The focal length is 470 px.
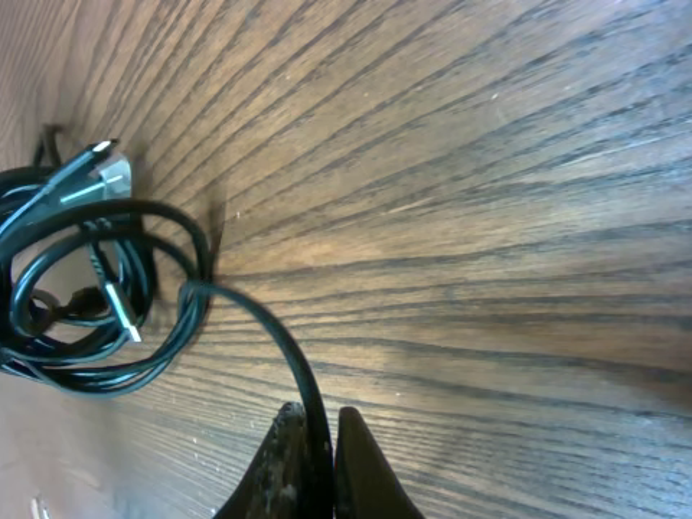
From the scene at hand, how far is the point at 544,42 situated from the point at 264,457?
0.082 meters

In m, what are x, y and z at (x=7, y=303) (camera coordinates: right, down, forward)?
(-0.147, 0.019, 0.198)

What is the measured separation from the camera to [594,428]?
9.3 cm

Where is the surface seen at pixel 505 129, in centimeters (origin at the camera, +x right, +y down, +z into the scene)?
(3.0, -2.5, 8.9)

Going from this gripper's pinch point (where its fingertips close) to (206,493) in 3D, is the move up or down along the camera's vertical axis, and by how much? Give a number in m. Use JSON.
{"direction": "down", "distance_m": 0.088}

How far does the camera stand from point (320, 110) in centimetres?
11.8

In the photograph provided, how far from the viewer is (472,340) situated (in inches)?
4.20

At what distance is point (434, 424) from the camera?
0.121 meters

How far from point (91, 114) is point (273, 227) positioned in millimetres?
132

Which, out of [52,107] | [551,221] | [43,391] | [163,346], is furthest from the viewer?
[43,391]

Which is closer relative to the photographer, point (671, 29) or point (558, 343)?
point (671, 29)

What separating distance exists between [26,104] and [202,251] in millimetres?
192

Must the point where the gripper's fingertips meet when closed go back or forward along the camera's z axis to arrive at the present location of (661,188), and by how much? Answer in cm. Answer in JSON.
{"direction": "back", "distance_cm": 2.0}

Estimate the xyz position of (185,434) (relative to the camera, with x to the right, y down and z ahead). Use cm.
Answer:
(-8.3, 9.1, 23.9)

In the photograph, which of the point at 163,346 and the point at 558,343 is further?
the point at 163,346

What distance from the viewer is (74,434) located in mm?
432

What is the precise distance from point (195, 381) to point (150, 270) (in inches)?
2.16

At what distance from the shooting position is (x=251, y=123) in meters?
0.137

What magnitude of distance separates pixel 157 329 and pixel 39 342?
0.050 meters

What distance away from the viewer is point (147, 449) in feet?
0.948

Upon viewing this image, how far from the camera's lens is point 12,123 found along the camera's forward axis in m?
0.302

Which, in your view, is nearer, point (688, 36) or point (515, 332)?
point (688, 36)

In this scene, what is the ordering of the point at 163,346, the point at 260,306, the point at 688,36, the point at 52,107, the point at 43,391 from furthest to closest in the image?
1. the point at 43,391
2. the point at 52,107
3. the point at 163,346
4. the point at 260,306
5. the point at 688,36

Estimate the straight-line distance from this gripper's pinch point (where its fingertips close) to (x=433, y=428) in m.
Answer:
0.039

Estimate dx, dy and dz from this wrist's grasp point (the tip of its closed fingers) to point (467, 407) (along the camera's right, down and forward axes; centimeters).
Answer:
(3.2, 0.1, 1.8)

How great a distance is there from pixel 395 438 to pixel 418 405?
0.054ft

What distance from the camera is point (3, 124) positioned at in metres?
0.319
